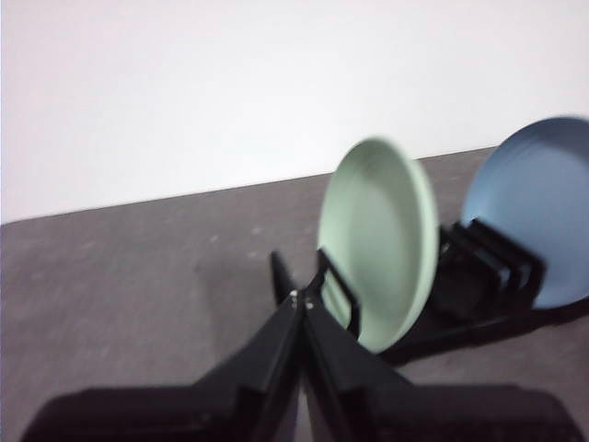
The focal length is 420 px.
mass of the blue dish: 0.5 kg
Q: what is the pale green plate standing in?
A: a black rack
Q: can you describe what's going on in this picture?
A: a pale green plate and a blue dish are standing upright in a black rack on a dark grey-brown surface. a dark gripper pokes in from the bottom edge, a bit blurry. the background behind the surface is plain white.
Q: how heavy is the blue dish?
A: the blue dish has a mass of 0.5 kg.
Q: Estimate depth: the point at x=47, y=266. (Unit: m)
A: 0.583 meters
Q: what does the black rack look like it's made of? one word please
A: plastic
